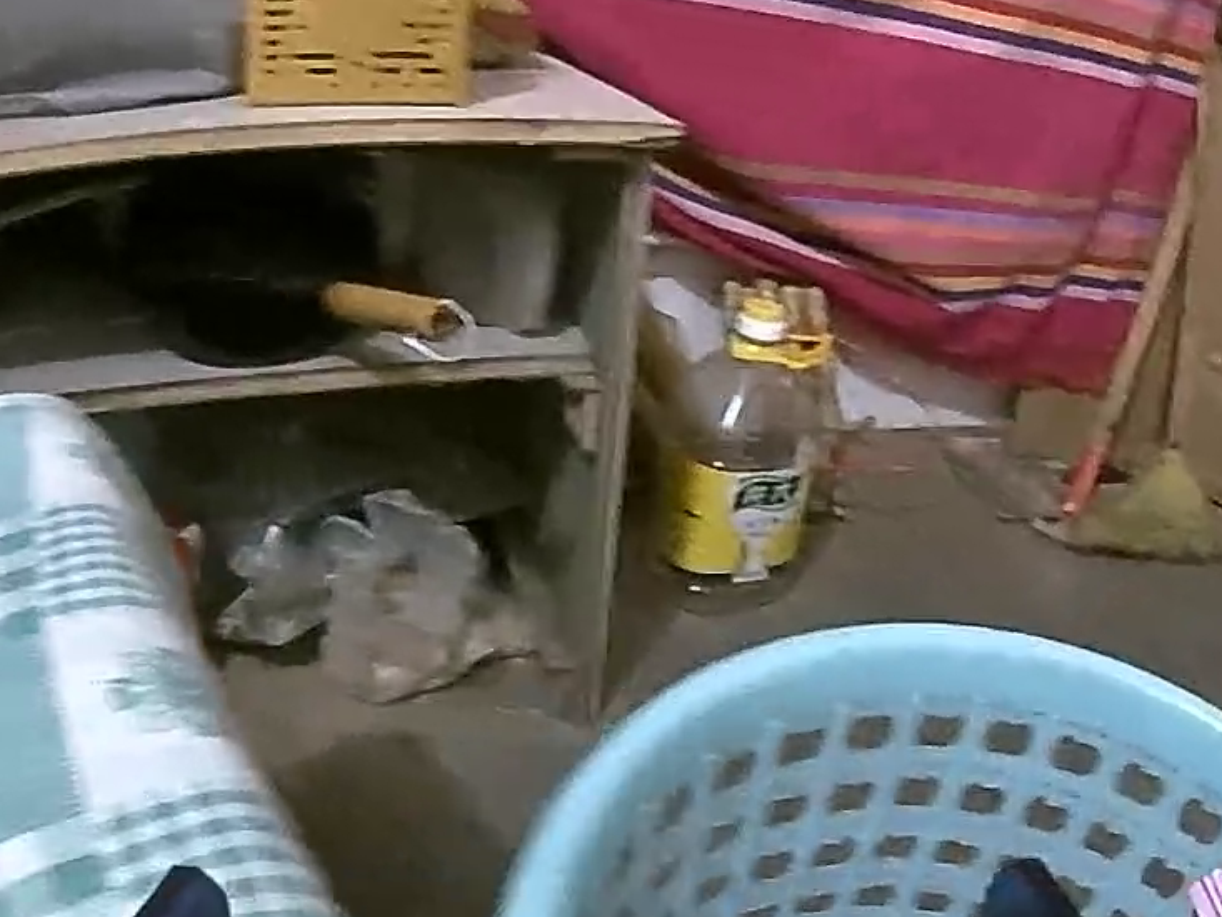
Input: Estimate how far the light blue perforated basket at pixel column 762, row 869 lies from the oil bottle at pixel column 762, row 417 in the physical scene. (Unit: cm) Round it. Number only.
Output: 80
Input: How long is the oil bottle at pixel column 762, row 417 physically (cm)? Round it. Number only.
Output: 34
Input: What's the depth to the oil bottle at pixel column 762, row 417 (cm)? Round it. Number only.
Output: 104
